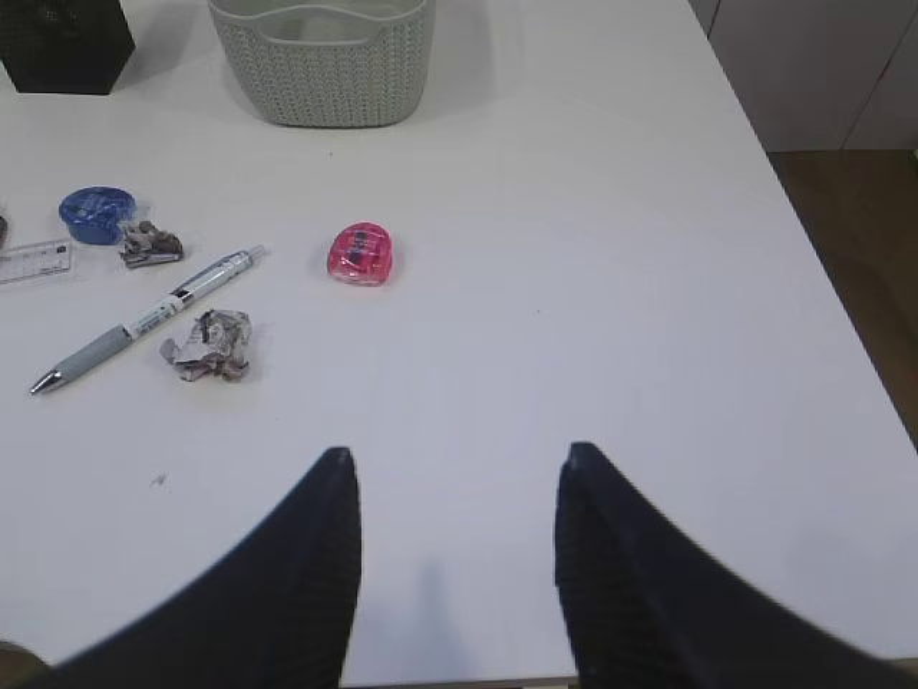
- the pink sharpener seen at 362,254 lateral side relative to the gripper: left
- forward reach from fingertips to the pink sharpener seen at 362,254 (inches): 12.2
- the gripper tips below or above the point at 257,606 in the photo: above
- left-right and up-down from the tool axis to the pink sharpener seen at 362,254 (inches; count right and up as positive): (-2.0, -2.7)
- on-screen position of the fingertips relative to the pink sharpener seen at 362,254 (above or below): below
